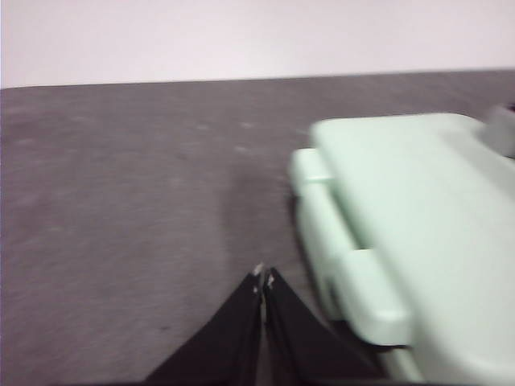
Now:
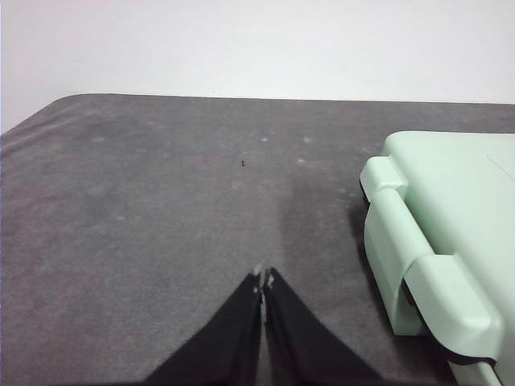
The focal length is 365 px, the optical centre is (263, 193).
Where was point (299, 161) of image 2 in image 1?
[238, 149]
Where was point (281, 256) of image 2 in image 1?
[224, 253]
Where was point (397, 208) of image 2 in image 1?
[323, 203]
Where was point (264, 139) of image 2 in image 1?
[201, 127]
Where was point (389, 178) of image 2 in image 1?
[316, 171]
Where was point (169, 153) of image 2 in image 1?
[102, 151]
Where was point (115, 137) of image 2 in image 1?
[42, 137]
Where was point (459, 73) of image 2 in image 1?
[389, 45]
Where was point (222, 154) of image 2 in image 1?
[159, 148]
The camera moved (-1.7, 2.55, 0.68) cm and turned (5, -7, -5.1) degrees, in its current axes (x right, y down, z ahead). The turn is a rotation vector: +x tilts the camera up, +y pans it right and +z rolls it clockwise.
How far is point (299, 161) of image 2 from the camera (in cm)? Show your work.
Same point in image 1: (238, 149)
Lens distortion: small
Corrected for the turn = (238, 149) rotated by (-5, 7, 5.1) degrees = (285, 181)
Disparity in y = 181 − 161 = 20 px
Pixels from centre = 181 − 193 = -12 px
Depth = (focal length × move down − pixels from centre × move ahead) / disparity = (365 × 2.55 − (-12) × 0.68) / 20 = (930.75 − (-8.16)) / 20 = 938.91 / 20 = 46.9 cm
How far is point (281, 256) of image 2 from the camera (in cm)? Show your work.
Same point in image 1: (224, 253)
Lens distortion: small
Corrected for the turn = (224, 253) rotated by (-5, 7, 5.1) degrees = (262, 284)
Disparity in y = 284 − 256 = 28 px
Pixels from centre = 284 − 193 = 91 px
Depth = (focal length × move down − pixels from centre × move ahead) / disparity = (365 × 2.55 − 91 × 0.68) / 28 = (930.75 − 61.88) / 28 = 868.87 / 28 = 31.0 cm
